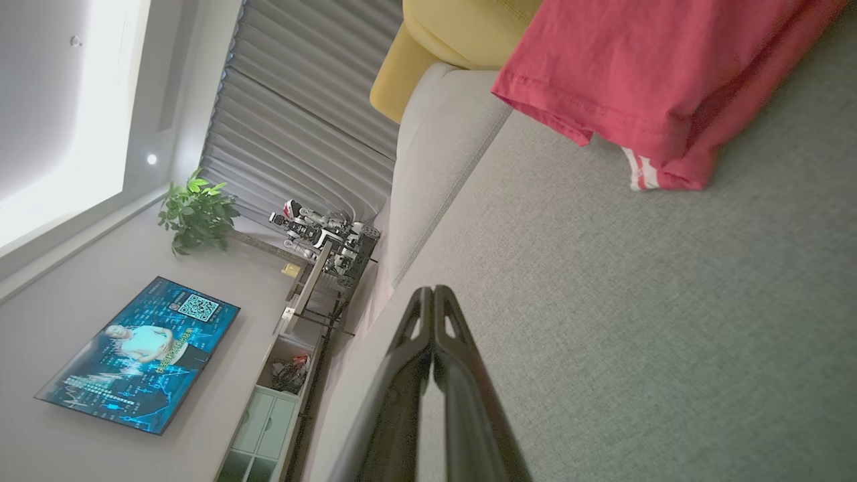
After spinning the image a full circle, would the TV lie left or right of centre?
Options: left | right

left

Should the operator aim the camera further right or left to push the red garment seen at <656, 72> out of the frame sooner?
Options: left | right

left

